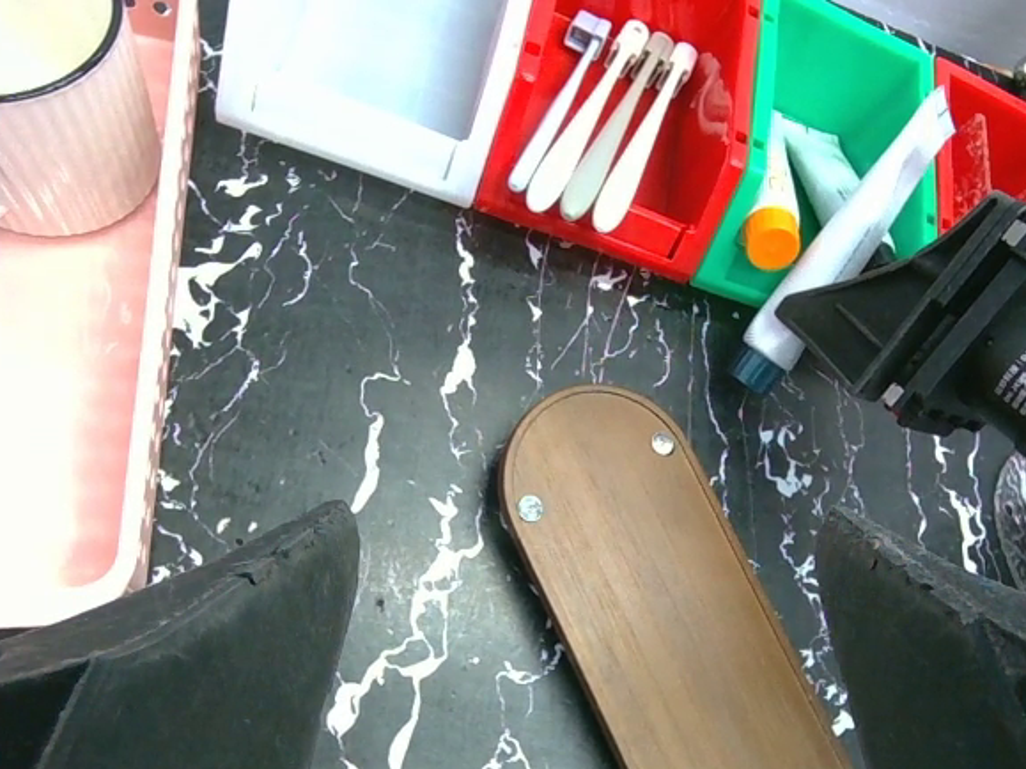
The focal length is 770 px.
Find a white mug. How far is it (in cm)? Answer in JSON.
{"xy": [2, 87], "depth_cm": 24.7}
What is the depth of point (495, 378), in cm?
38.3
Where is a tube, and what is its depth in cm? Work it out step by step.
Position in the image: (847, 240)
Endpoints: (744, 383), (945, 102)
Apparent span = √((945 - 744)² + (383 - 102)²) = 345 px
Actual span ≈ 16.9 cm
Distance = focal length · actual span / apparent span = 770 · 16.9 / 345 = 37.7 cm
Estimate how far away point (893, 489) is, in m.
0.455
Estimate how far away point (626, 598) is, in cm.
34.8
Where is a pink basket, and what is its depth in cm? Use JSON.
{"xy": [13, 328], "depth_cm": 30.7}
